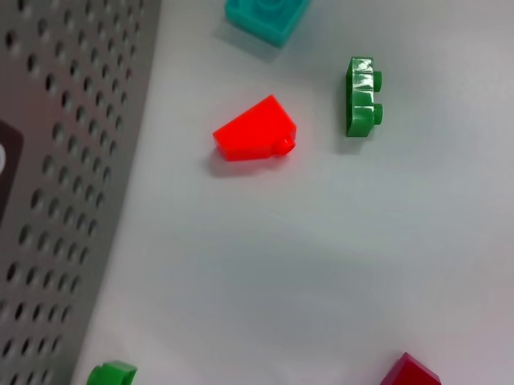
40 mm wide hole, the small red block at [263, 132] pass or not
yes

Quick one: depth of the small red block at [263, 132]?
Roughly 208 mm.

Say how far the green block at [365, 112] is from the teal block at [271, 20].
Roughly 63 mm in a straight line.

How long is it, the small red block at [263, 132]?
It's about 33 mm long.

